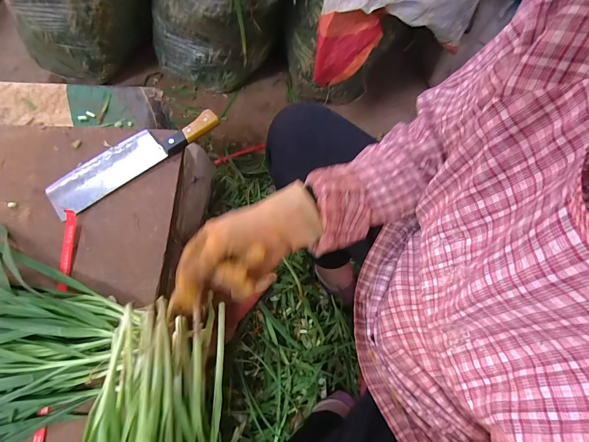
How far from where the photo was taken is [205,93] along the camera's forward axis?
0.984 metres

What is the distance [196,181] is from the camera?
693 millimetres

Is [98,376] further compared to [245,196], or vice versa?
[245,196]

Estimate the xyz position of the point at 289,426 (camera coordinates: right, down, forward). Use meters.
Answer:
(-0.009, 0.407, 0.622)

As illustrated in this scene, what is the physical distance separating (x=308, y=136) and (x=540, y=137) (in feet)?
1.117

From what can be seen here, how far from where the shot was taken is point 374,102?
3.251 ft

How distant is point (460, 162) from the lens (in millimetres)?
275

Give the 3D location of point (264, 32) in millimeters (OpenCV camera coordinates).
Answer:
(-83, -516, 861)

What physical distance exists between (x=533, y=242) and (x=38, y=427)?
20.06 inches

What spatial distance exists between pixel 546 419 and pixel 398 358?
0.518 ft

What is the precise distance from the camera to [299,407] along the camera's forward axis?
63.8 centimetres

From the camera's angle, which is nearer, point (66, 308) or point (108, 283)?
point (66, 308)

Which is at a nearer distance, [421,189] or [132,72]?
[421,189]

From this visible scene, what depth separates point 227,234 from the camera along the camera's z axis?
324 mm

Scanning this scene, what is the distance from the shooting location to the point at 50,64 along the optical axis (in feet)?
2.976

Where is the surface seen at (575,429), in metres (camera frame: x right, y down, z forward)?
(0.159, 0.118, 0.177)

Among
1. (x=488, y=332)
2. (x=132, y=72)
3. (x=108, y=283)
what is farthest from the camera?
(x=132, y=72)

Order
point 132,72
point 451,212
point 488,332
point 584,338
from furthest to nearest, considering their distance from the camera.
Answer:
1. point 132,72
2. point 451,212
3. point 488,332
4. point 584,338

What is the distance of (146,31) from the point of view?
35.16 inches

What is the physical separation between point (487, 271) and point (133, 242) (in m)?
0.421

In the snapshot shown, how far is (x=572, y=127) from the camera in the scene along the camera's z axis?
0.644 ft

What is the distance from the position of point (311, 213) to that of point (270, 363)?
1.381 feet

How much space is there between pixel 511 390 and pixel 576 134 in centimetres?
17.5
